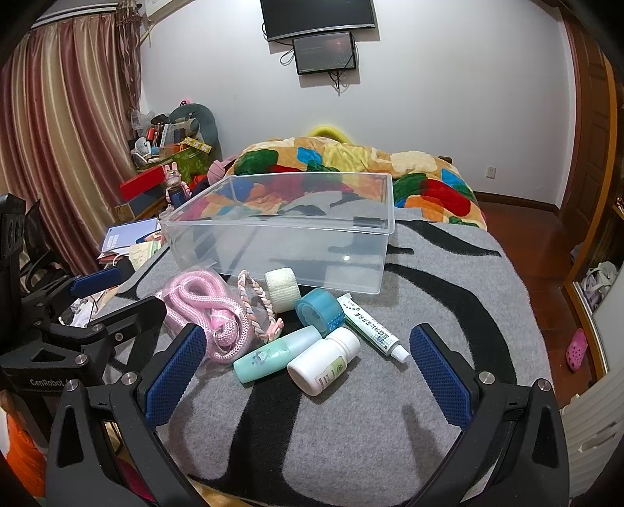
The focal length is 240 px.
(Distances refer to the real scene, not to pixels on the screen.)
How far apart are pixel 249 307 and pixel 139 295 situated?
18.9 centimetres

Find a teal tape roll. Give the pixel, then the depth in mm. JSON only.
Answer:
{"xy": [318, 310], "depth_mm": 173}

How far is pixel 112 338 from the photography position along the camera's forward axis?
0.089m

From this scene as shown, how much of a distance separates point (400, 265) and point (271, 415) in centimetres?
19.5

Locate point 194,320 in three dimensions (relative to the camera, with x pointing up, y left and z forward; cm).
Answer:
(-5.1, 9.3, 18.1)

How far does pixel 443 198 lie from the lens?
1.857 feet

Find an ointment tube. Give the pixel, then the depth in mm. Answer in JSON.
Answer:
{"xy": [370, 329], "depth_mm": 174}

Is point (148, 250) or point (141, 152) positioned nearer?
point (148, 250)

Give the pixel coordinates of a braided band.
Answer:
(253, 300)

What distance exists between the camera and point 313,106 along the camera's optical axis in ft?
4.745

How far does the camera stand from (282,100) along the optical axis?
1.450 m

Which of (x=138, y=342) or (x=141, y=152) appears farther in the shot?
(x=141, y=152)

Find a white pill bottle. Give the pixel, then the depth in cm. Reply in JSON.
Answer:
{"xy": [323, 366], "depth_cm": 14.0}

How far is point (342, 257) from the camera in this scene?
20.6cm

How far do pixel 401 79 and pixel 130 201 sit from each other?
5.861ft

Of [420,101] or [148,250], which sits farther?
[420,101]

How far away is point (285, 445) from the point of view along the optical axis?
0.118 m

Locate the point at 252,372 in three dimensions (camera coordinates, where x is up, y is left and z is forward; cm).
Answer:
(-8.1, 3.9, 15.6)

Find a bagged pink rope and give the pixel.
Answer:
(206, 308)

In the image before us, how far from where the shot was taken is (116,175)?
132.2 cm

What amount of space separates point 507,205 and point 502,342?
2.050 meters

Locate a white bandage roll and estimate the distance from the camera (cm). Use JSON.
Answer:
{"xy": [281, 290], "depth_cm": 19.6}

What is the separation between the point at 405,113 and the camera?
132.3cm
